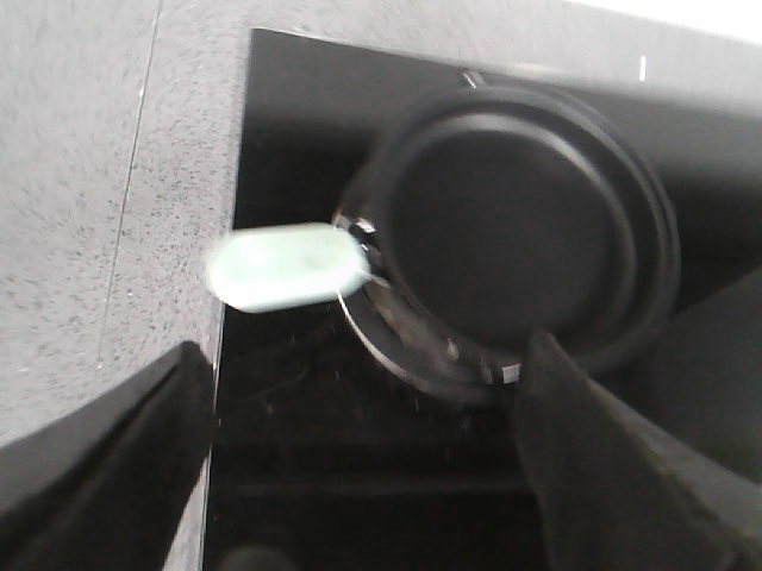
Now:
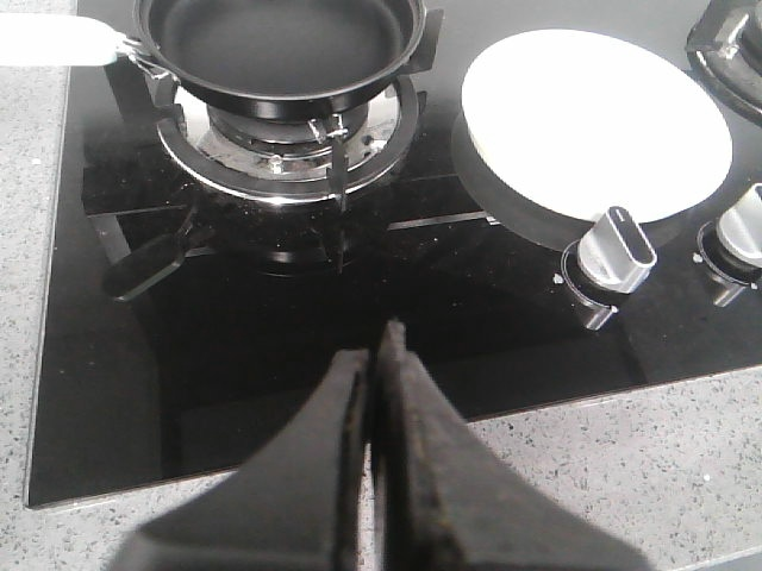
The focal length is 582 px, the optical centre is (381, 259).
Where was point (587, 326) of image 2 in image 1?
out of view
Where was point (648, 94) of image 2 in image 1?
out of view
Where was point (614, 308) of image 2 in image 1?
out of view
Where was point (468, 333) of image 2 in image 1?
out of view
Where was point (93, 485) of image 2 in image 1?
out of view
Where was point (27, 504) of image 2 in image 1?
out of view
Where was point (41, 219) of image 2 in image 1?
hidden
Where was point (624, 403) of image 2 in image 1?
out of view
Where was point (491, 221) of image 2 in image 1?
hidden
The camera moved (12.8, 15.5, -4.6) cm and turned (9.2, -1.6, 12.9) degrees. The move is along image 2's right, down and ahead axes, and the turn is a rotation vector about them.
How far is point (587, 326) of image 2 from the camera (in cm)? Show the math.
Same point in image 1: out of view, so can't triangulate
Depth ≈ 33.5 cm
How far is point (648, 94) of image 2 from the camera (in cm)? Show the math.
Same point in image 1: out of view, so can't triangulate
Depth ≈ 45.7 cm
